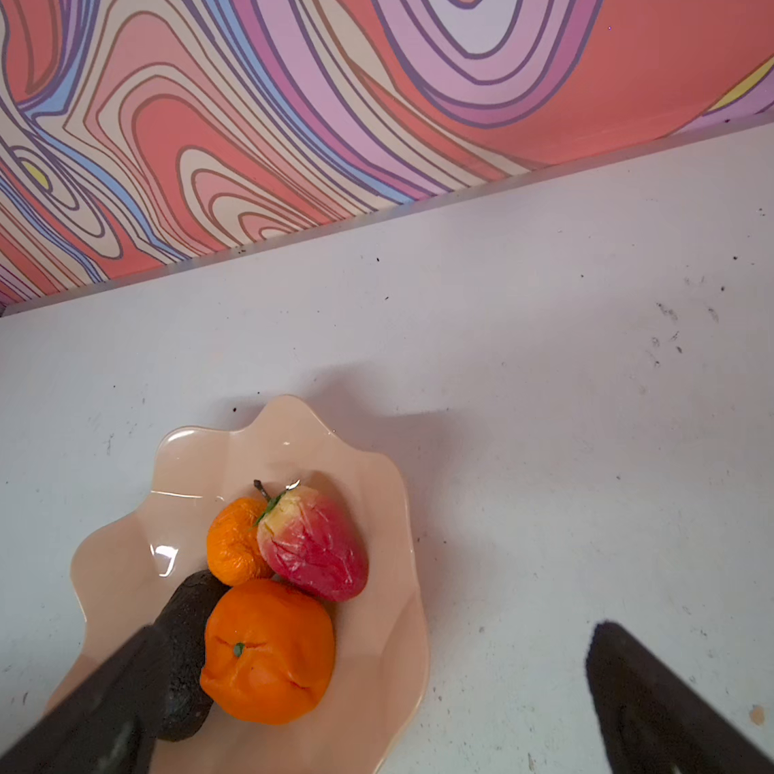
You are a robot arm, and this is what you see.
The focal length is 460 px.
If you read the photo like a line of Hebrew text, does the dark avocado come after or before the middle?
after
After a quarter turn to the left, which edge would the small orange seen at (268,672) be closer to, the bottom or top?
bottom
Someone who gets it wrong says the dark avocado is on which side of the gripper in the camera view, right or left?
right
